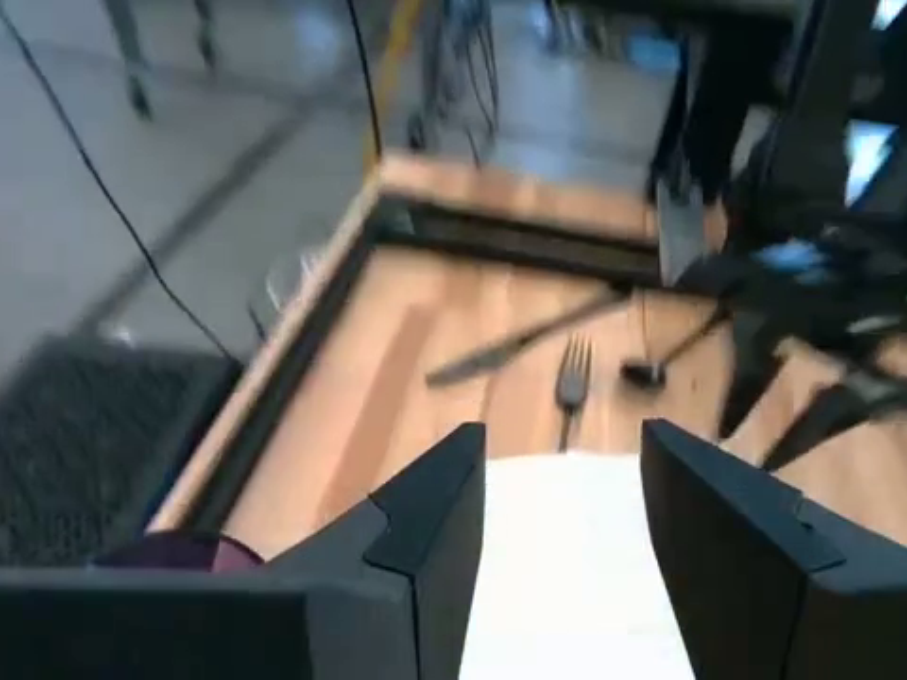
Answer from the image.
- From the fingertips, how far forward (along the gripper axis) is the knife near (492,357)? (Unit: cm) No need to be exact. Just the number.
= 39
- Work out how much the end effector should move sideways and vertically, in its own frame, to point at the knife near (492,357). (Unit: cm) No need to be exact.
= left by 3, then down by 13
